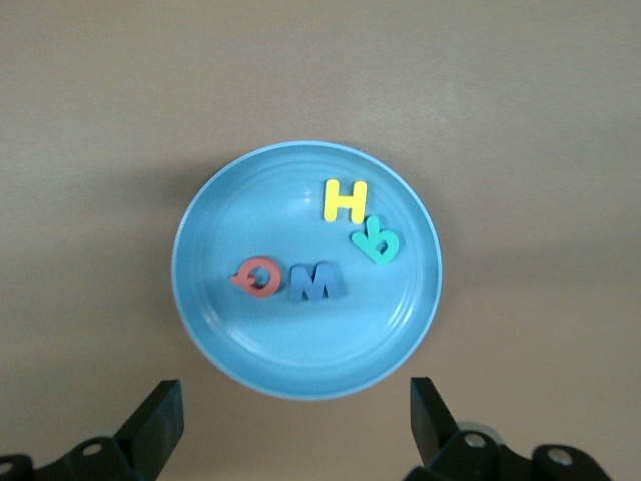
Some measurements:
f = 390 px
Does the end effector have to travel left to line up with the blue plate located at (x=292, y=346)?
A: No
B: Yes
Answer:
B: Yes
How far is the blue plate located at (x=292, y=346) in front of your fingers, counting only the gripper's forward direction?
A: 29.8 cm
B: 15.1 cm
C: 7.6 cm
Answer:
B: 15.1 cm
